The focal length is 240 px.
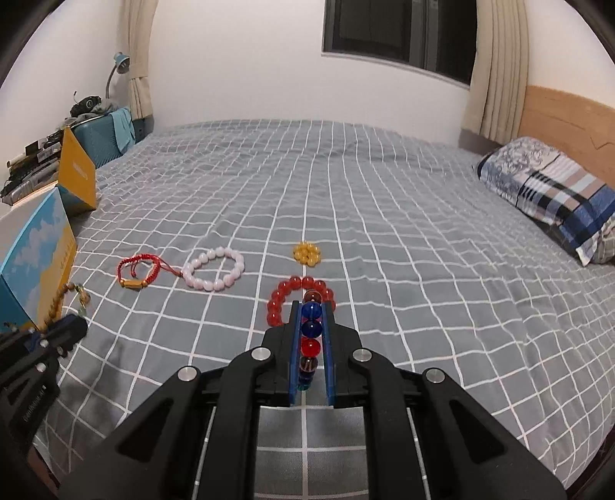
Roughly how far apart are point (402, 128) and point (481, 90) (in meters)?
0.503

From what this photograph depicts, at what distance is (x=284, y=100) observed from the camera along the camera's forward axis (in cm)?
97.6

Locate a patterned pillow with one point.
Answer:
[549, 188]

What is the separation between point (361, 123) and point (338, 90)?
0.658 feet

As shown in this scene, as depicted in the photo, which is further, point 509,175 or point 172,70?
point 172,70

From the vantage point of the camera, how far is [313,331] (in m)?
0.111

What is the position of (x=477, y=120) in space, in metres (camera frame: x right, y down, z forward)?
(0.808, -0.643, 0.833)

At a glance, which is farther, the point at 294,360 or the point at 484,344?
the point at 484,344

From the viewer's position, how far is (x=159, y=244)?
290 millimetres

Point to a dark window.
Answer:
(396, 31)

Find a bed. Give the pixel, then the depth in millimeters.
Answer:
(384, 216), 425 millimeters

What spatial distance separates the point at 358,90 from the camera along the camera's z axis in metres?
0.932

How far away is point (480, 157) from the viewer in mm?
931

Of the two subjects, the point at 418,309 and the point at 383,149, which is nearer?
the point at 418,309

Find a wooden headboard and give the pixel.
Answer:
[569, 119]

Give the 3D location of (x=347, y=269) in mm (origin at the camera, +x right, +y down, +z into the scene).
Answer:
(39, 22, 283)

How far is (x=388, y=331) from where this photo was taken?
21.3 cm

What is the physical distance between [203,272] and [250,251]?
0.216 feet

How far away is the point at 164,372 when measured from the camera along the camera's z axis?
0.153 m

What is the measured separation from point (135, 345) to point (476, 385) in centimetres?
32.7

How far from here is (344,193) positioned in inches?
20.06
